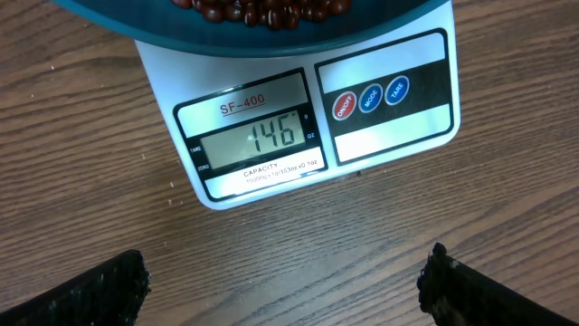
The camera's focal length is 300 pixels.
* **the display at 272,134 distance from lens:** 15.5 centimetres.
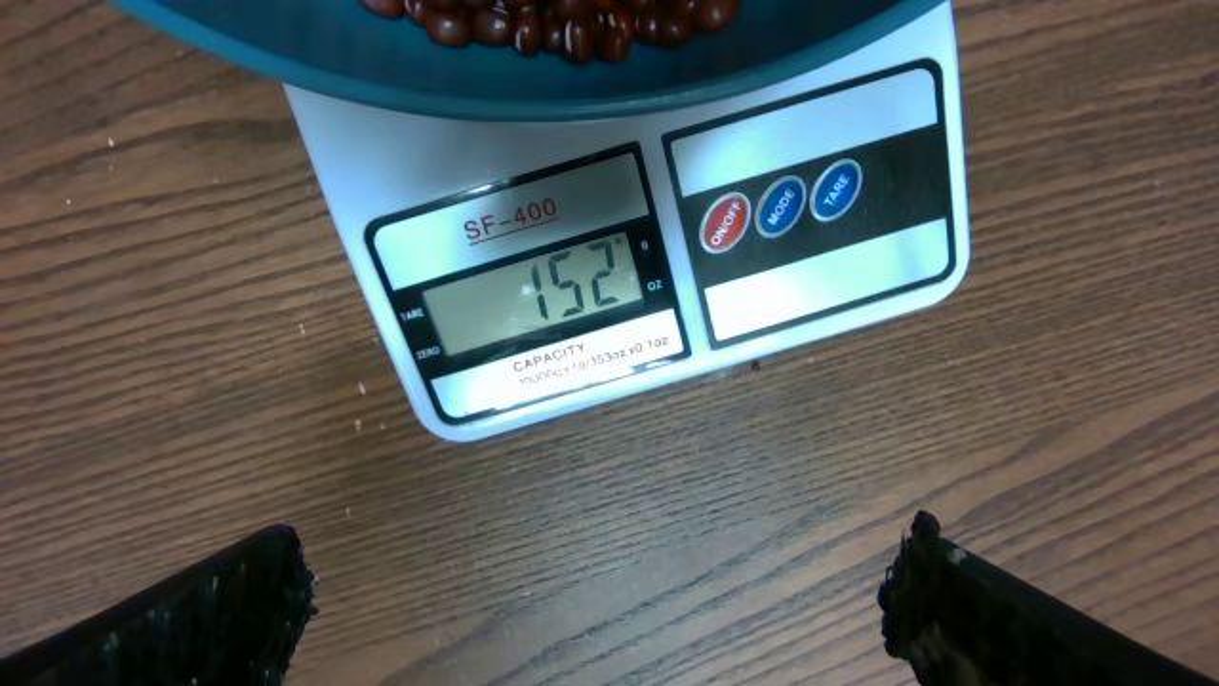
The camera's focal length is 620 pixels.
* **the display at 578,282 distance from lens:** 15.5 centimetres.
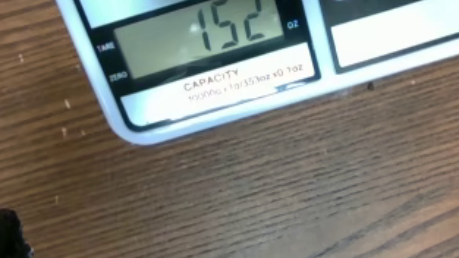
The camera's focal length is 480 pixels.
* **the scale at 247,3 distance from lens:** 15.4 centimetres.
